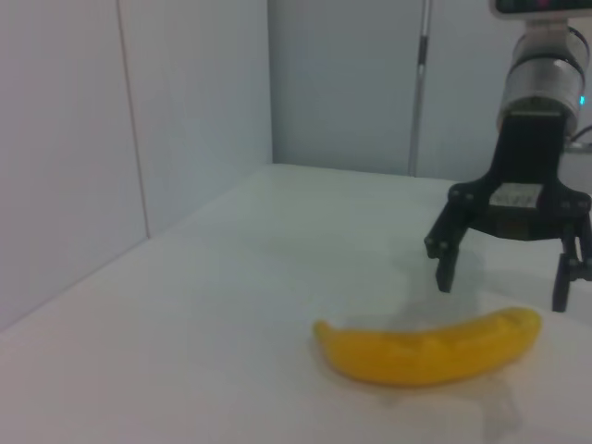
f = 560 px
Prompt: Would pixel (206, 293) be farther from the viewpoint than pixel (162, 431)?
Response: Yes

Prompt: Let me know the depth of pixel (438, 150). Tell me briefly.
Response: Roughly 0.927 metres.

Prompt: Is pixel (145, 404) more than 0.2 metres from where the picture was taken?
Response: Yes

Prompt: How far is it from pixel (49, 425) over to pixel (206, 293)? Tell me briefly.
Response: The distance is about 0.197 metres.

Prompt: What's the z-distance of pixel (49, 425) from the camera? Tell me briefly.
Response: I'd estimate 0.386 metres.

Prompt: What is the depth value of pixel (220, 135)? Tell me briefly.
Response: Around 0.833 metres.

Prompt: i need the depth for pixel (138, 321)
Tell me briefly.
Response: Somewhere near 0.508 metres.

